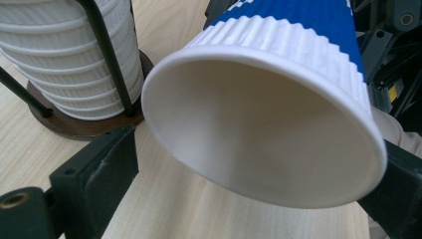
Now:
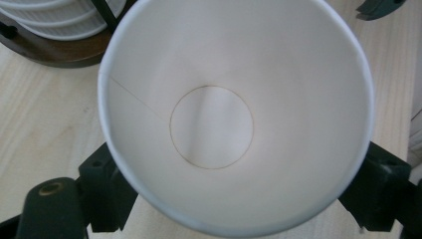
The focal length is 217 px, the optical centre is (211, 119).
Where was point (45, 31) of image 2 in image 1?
[76, 113]
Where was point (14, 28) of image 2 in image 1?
[51, 110]
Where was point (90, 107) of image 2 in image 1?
hidden
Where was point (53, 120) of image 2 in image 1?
hidden
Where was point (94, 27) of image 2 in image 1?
[114, 111]
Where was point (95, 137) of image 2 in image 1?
hidden
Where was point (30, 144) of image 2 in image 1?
hidden
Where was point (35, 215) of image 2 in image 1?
on the gripper
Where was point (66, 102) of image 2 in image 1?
hidden
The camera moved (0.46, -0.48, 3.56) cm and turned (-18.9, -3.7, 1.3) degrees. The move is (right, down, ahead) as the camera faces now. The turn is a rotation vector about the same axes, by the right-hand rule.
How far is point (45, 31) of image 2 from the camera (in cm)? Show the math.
Match in image 1: (76, 113)
Lens distortion: small
Without the rotation = (76, 113) rotated by (18.9, 3.7, -1.3) degrees = (86, 43)
Parallax in x = 86 - 45 = 41 px
Pixels from centre = 86 - 211 = -125 px
Depth = (focal length × move right - pixels from centre × move ahead) / parallax = (217 × 0.46 - (-125) × 3.56) / 41 = (99.82 - (-445)) / 41 = 544.82 / 41 = 13.3 cm
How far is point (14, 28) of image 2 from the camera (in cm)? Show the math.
Match in image 1: (51, 110)
Lens distortion: small
Without the rotation = (51, 110) rotated by (18.9, 3.7, -1.3) degrees = (61, 40)
Parallax in x = 61 - 14 = 47 px
Pixels from centre = 61 - 211 = -150 px
Depth = (focal length × move right - pixels from centre × move ahead) / parallax = (217 × 0.46 - (-150) × 3.56) / 47 = (99.82 - (-534)) / 47 = 633.82 / 47 = 13.5 cm
